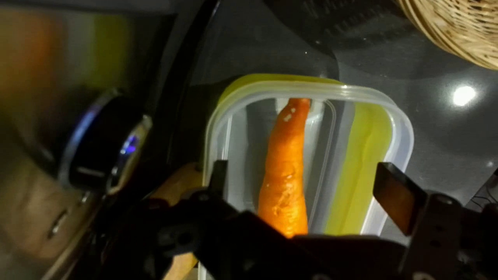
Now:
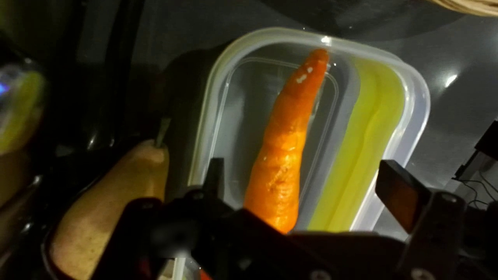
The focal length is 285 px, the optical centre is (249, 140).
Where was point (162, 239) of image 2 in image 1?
on the gripper
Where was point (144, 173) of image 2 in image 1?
hidden
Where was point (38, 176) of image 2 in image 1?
[104, 195]
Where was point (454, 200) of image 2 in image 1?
on the gripper
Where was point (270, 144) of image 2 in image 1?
moved
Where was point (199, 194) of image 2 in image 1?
on the gripper
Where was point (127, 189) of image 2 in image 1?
hidden
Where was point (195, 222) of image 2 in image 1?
on the gripper
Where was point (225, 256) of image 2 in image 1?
on the gripper
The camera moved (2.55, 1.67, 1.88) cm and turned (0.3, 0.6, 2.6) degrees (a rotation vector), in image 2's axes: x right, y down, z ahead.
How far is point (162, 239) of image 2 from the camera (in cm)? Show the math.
Same point in image 1: it moves with the camera, so can't triangulate
Depth by eye ~ 10.9 cm
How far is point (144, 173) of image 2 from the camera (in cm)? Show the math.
Same point in image 1: hidden, so can't triangulate
Depth by eye ~ 16.5 cm
